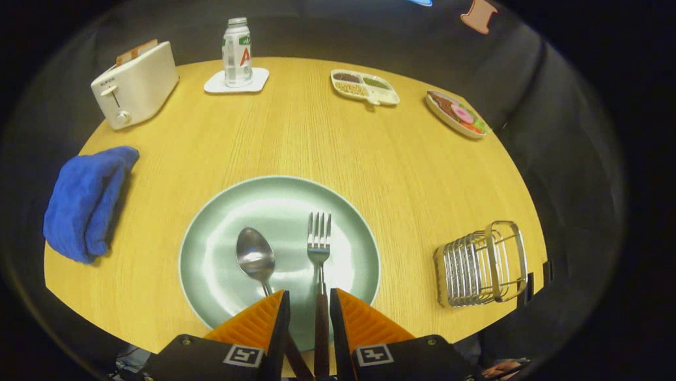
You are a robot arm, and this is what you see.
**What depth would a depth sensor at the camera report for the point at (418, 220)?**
28.1 centimetres

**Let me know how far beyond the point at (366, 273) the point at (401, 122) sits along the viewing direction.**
22.0 centimetres

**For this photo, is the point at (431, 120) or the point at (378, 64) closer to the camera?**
The point at (431, 120)

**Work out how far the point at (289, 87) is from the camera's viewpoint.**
40.2 centimetres

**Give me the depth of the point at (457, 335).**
18.9 centimetres

